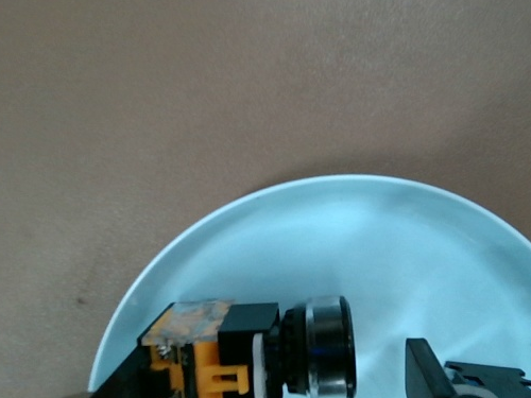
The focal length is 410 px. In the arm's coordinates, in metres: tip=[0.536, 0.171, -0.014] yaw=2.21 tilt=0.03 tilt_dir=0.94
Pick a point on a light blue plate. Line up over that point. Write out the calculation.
Light blue plate: pixel (426, 263)
Where the gripper would land: (286, 349)
Gap right in the image ≈ 0.054 m
Gap up in the image ≈ 0.036 m
Image right, in the arm's axes = (cos(yaw), sin(yaw)) = (cos(2.21), sin(2.21)) = (-0.597, 0.803)
Image up, in the arm's axes = (-sin(yaw), cos(yaw)) = (-0.803, -0.597)
Move = gap right · image right + gap up · image up = 0.054 · (-0.597, 0.803) + 0.036 · (-0.803, -0.597) = (-0.061, 0.022) m
Target = tip + move = (0.536, 0.171) + (-0.061, 0.022) = (0.475, 0.193) m
Distance to move = √((-0.061)² + 0.022²) = 0.065 m
Lined up to begin with (within 0.02 m)? 0.065 ≥ 0.02, so no
